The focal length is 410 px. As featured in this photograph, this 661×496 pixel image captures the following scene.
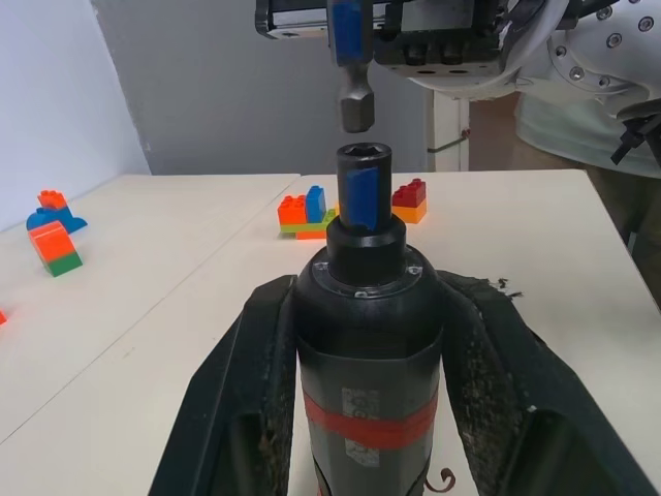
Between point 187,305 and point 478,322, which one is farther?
point 187,305

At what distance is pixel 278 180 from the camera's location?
2.024 ft

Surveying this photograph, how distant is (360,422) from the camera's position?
8.7cm

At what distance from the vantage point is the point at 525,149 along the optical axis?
79.8 centimetres

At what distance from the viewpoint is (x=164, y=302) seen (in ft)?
1.176

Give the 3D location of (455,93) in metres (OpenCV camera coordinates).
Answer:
(0.046, -0.058, 0.149)

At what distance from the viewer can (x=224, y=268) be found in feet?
1.304

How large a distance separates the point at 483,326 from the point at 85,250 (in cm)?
51.8

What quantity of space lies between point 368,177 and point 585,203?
1.450 ft

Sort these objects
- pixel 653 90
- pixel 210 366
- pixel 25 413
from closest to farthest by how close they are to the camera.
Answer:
pixel 210 366 → pixel 653 90 → pixel 25 413

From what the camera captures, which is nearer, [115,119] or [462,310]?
[462,310]

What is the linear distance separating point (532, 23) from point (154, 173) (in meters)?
0.838

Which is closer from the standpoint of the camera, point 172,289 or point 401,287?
point 401,287

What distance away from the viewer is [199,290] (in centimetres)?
36.8

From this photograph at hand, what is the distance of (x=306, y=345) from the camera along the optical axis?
84 millimetres

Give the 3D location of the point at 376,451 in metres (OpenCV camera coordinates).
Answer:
(0.010, 0.045, 0.090)

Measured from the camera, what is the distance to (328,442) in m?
0.095

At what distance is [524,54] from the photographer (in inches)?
4.97

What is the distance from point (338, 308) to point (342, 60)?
1.87 inches

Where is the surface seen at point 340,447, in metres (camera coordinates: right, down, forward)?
(0.002, 0.046, 0.093)

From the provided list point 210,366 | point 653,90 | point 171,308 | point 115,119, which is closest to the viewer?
point 210,366

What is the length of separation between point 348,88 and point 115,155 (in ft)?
2.691
